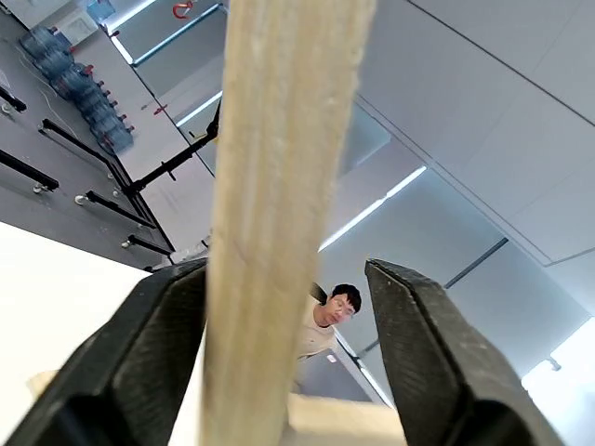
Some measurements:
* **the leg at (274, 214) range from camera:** 66 mm
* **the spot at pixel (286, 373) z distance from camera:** 75 mm
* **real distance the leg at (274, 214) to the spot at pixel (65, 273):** 535 mm
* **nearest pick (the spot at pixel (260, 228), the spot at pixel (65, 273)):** the spot at pixel (260, 228)
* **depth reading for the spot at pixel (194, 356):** 78 mm
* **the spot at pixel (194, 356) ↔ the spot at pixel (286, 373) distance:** 26 mm
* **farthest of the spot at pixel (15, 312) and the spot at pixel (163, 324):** the spot at pixel (15, 312)
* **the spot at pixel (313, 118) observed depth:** 63 mm
